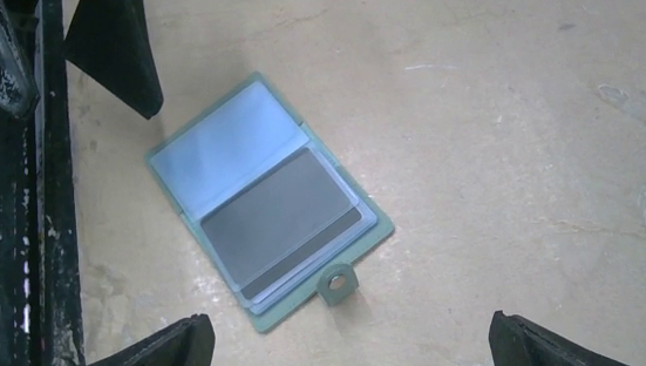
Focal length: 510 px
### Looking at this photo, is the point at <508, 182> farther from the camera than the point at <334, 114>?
No

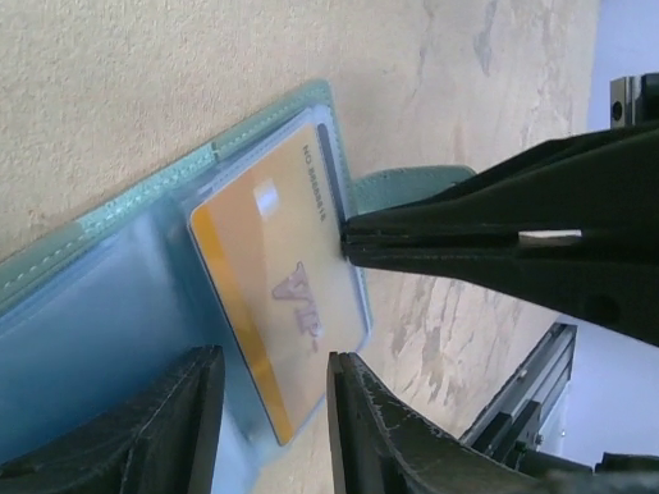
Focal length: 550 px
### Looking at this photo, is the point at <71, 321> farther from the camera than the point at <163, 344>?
No

